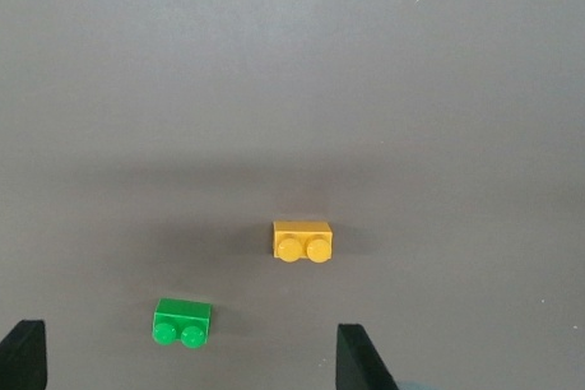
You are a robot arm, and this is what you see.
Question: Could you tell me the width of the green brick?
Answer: Best guess: 62 millimetres.

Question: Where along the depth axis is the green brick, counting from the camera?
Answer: 556 millimetres.

